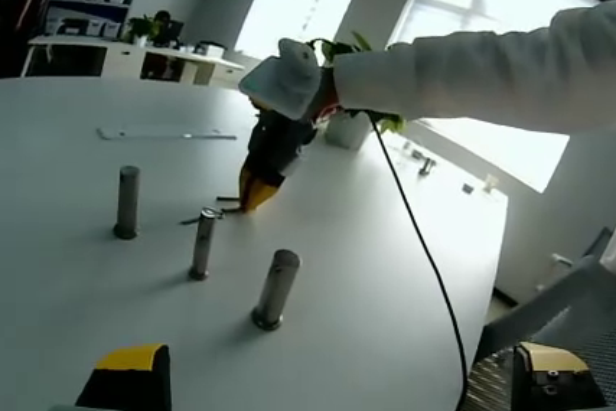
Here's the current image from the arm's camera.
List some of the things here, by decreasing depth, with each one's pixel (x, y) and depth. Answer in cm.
- green potted plant: [142, 29], 223.4 cm
- white cabinet: [121, 61], 197.2 cm
- green potted plant: [349, 130], 89.1 cm
- metal cylinder: [126, 227], 23.2 cm
- metal cylinder: [208, 218], 21.4 cm
- metal cylinder: [284, 267], 20.1 cm

